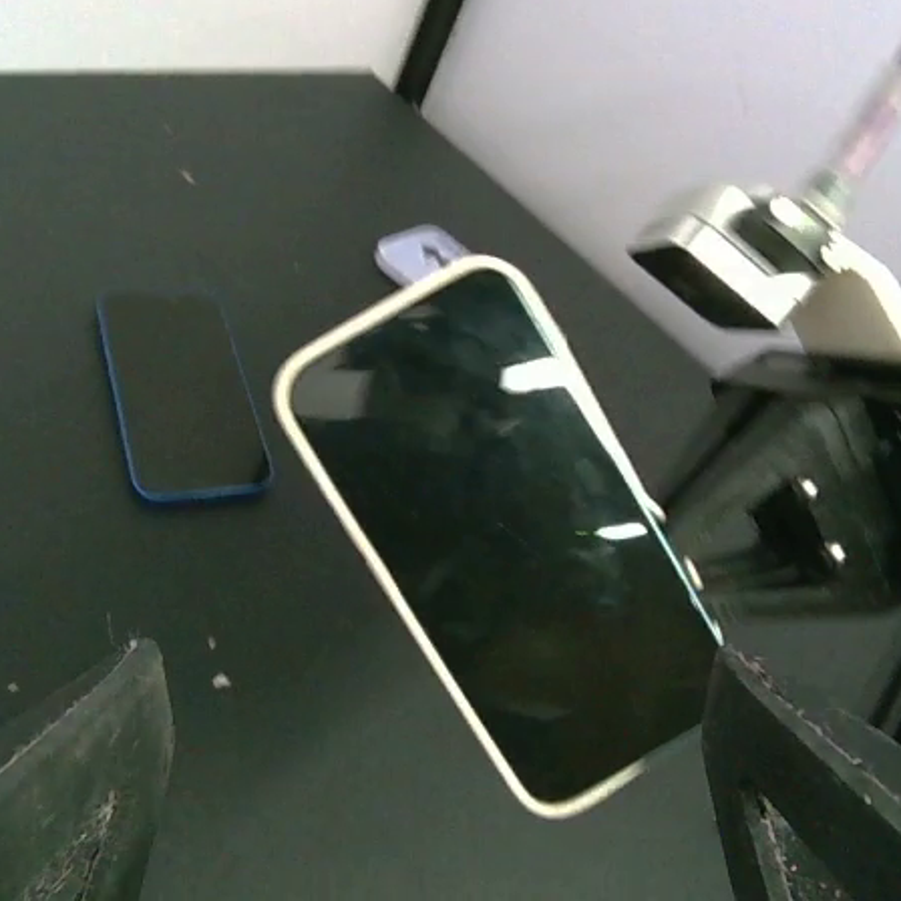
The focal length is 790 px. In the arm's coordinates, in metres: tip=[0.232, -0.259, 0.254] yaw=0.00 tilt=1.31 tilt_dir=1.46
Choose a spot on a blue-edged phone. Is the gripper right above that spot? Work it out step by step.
Blue-edged phone: at (186, 413)
Where the gripper would land: below the picture
Error right in the picture ~ -0.053 m
Error up in the picture ~ 0.261 m
Picture right, in the arm's axes = (cos(yaw), sin(yaw)) = (cos(0.00), sin(0.00)) = (1.000, 0.000)
Picture up, in the arm's axes = (-sin(yaw), cos(yaw)) = (0.000, 1.000)
Move = error right * picture right + error up * picture up = -0.053 * (1.000, 0.000) + 0.261 * (0.000, 1.000) = (-0.053, 0.261) m
New position = tip + move = (0.232, -0.259) + (-0.053, 0.261) = (0.179, 0.002) m
Distance to move = sqrt((-0.053)**2 + 0.261**2) = 0.266 m
Lined up (within 0.02 m)? 0.266 >= 0.02, so no
